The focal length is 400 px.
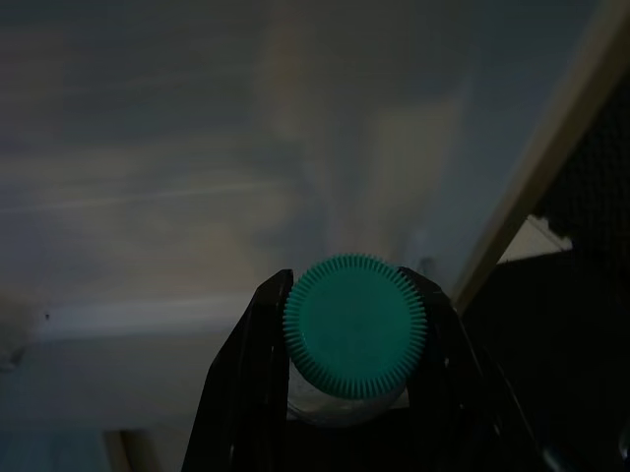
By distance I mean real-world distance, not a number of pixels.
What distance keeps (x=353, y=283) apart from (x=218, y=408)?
3.5 centimetres

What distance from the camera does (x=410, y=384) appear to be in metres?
0.086

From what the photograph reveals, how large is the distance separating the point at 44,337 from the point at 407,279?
400 mm

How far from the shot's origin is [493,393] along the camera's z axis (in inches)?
2.70

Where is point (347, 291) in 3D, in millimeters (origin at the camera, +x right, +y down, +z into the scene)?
(6, 11, 82)

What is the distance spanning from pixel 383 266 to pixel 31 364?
0.399m

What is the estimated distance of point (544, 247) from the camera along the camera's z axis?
0.712m

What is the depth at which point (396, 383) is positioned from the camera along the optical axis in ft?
0.246

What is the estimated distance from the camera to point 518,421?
0.065 m

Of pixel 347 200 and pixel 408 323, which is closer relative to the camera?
pixel 408 323

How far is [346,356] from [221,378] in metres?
0.024

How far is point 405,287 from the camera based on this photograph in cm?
8.2

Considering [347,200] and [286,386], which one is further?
[347,200]

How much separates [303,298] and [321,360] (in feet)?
0.043

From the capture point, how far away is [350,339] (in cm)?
7.8

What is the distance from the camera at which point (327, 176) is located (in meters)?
0.240

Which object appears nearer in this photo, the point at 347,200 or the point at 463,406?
the point at 463,406

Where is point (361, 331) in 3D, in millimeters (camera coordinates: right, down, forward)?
(8, 19, 78)

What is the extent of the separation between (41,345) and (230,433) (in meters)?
0.388

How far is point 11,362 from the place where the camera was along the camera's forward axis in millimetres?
347

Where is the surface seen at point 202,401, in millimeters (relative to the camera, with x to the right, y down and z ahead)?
(-22, 30, 71)
